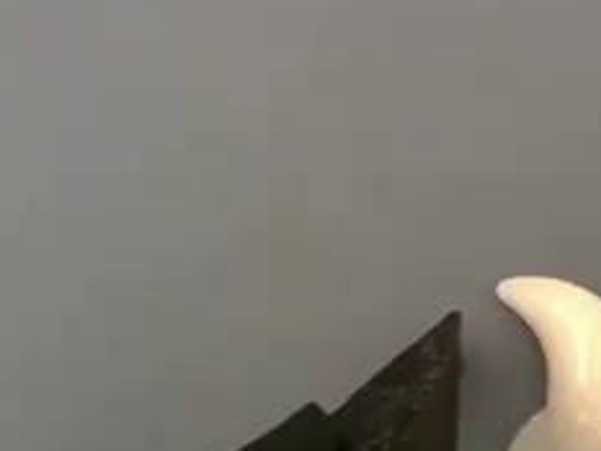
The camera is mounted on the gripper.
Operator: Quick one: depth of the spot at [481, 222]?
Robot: 10.8 centimeters.
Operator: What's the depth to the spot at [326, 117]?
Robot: 11.7 centimeters.
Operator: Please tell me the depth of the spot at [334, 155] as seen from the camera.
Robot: 11.5 centimeters.
